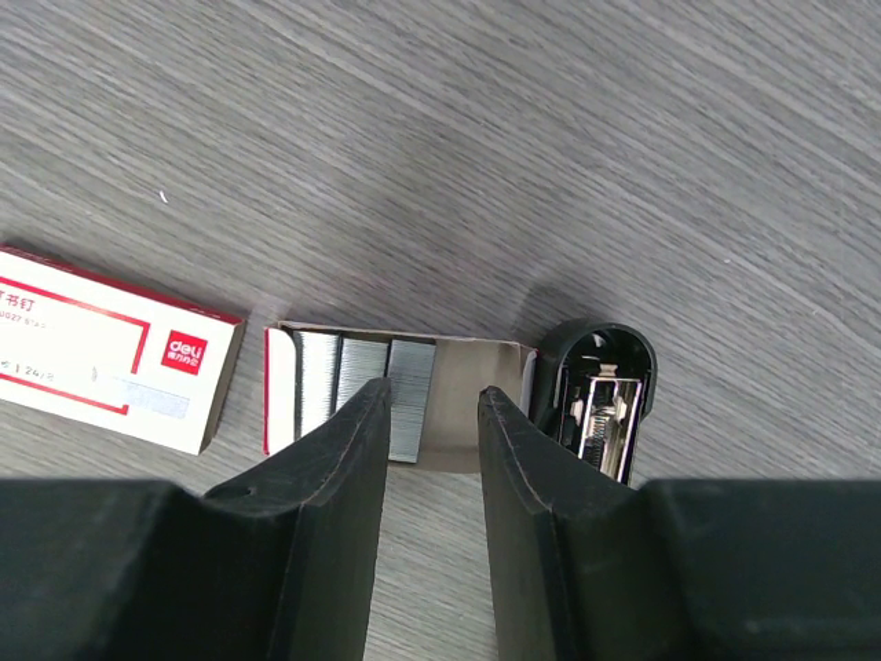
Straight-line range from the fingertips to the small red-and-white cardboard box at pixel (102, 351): 0.088 m.
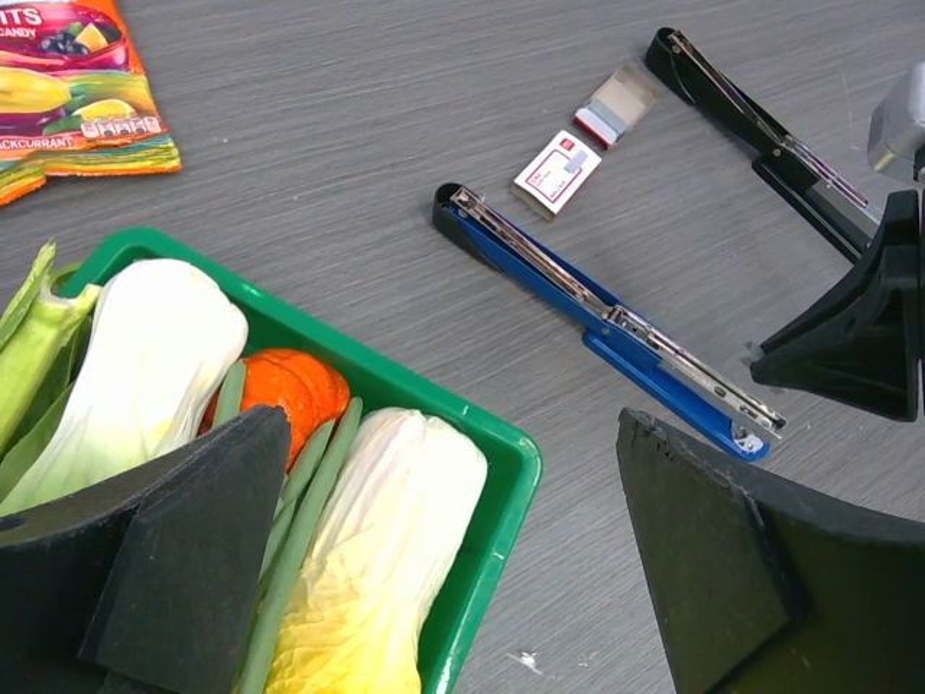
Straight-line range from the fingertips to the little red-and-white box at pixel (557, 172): 0.316 m.
